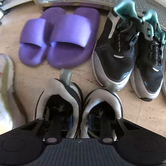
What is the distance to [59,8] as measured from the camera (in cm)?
26.7

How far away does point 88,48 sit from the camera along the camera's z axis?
0.720 ft

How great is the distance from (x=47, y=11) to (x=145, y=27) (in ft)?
1.08

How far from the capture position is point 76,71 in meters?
0.24

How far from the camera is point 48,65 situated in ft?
0.80

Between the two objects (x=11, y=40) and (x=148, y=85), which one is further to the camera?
(x=11, y=40)

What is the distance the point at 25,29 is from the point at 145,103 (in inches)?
15.41

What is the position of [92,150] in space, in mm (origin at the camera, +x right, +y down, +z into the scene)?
(6, 39, 44)

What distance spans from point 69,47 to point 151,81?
209 mm

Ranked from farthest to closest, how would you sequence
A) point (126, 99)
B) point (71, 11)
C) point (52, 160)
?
point (71, 11) → point (126, 99) → point (52, 160)

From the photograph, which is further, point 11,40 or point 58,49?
point 11,40

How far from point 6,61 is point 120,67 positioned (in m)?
0.33

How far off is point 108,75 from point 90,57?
8.1cm

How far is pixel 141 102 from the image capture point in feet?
0.70

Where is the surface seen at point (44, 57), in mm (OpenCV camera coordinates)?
(-107, -71, 243)

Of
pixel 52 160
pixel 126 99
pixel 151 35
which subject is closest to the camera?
pixel 52 160

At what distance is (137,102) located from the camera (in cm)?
21.5

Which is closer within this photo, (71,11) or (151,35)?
(151,35)

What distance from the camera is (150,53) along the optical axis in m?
0.17

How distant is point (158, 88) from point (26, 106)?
344mm

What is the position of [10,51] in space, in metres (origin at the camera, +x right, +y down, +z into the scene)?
(-0.281, -0.125, 0.272)

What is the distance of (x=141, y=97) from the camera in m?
0.18

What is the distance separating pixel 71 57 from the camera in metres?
0.22
